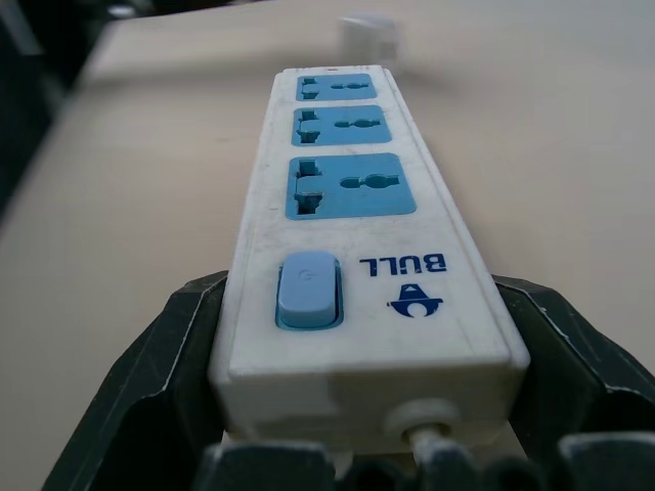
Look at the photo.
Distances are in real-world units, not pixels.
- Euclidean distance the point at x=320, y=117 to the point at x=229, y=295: 9.0 centimetres
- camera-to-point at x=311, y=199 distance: 10.5 centimetres
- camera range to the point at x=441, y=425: 7.1 centimetres
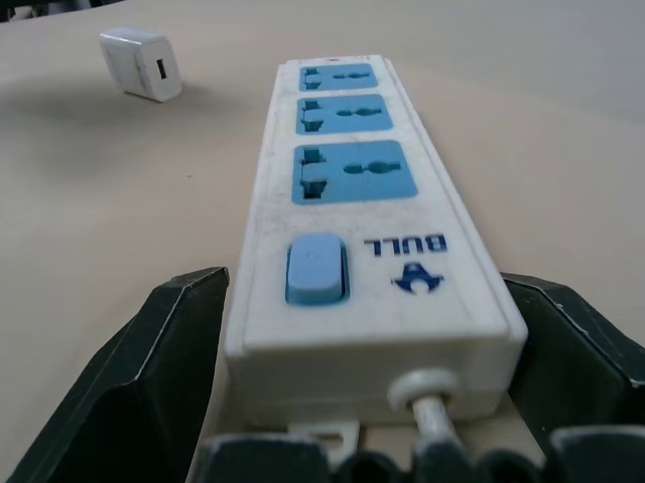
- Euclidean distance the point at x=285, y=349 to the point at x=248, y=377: 1.0 centimetres
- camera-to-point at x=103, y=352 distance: 6.3 centimetres
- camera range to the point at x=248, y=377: 7.2 centimetres
